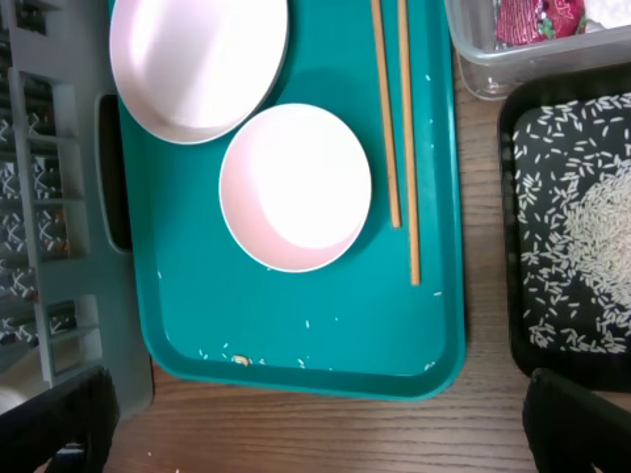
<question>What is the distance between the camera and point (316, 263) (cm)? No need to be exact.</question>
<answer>31</answer>
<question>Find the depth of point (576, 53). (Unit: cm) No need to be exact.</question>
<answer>20</answer>
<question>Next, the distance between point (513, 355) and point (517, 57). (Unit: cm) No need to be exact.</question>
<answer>20</answer>
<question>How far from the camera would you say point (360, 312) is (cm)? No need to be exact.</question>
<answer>34</answer>
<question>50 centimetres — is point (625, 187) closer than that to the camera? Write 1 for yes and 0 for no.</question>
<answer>1</answer>
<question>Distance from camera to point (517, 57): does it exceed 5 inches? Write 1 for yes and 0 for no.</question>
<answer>1</answer>
